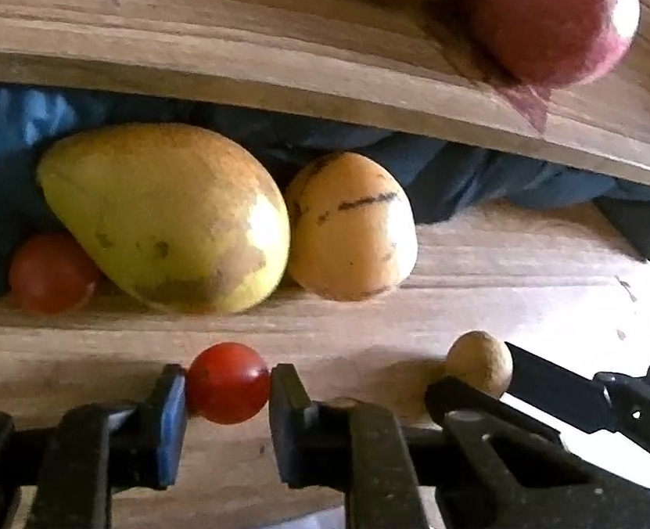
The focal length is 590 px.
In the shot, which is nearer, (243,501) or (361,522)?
(361,522)

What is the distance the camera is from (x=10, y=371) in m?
0.147

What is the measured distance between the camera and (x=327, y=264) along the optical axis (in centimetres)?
17.7

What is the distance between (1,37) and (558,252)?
267 mm

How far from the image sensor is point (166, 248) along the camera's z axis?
0.140m

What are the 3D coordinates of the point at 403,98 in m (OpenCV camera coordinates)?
(0.025, -0.050, 0.170)

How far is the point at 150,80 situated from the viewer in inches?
5.36

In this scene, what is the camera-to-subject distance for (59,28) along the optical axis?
0.402 ft

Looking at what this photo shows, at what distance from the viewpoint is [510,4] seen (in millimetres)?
173

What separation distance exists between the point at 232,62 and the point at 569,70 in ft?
0.387

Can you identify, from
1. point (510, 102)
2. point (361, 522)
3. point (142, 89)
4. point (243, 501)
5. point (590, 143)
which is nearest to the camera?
point (361, 522)

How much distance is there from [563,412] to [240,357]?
0.420 ft

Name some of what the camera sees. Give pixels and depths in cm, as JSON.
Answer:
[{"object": "mango", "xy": [168, 217], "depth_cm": 13.9}, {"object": "small red cherry tomato", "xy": [228, 391], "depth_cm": 14.8}, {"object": "striped yellow melon-like fruit", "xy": [353, 227], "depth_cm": 17.3}]

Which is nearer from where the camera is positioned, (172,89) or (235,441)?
(172,89)

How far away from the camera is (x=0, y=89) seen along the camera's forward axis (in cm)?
12.5

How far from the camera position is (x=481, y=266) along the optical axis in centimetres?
25.4

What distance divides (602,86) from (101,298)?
0.237m

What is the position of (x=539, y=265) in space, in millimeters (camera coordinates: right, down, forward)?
(107, 1, 275)
